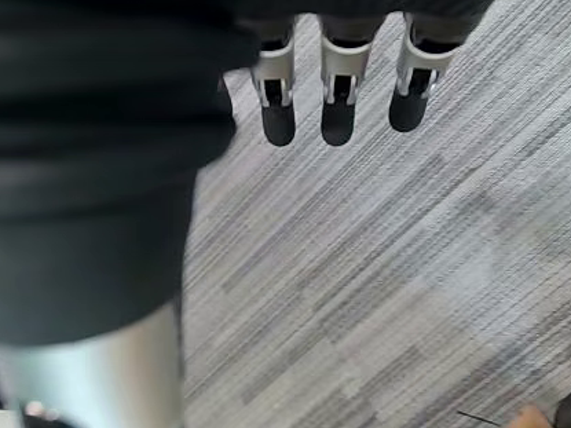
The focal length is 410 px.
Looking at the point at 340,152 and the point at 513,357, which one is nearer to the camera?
the point at 513,357

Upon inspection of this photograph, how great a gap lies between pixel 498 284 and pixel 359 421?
275 mm

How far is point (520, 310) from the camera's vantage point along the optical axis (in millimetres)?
542

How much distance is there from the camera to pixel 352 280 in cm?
63.6

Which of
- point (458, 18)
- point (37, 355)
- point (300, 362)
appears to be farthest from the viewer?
point (300, 362)

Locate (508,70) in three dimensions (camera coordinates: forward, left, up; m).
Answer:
(0.571, -0.310, 0.200)

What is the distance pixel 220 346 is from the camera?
2.373 ft

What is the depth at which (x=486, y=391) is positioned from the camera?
548 mm

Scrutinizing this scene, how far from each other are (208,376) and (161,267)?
72.5 centimetres

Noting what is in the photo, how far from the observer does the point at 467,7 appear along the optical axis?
0.256ft

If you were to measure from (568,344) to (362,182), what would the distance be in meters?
0.334

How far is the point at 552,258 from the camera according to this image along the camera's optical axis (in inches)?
21.01

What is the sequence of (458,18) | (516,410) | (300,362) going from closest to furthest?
(458,18) < (516,410) < (300,362)

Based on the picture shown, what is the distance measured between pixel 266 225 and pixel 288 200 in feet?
0.189

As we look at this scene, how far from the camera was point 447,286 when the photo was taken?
581 millimetres

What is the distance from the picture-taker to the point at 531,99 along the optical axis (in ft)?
1.827

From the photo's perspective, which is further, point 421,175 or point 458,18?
point 421,175

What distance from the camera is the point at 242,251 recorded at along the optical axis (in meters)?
0.722

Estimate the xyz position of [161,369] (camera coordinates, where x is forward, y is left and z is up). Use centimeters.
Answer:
(7.3, 2.1, -2.7)

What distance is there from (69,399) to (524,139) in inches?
24.44

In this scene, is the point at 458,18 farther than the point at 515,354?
No

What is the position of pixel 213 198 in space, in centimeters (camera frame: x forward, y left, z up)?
(76.0, 13.1, 2.8)

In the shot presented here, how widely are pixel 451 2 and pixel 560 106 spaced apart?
583 mm
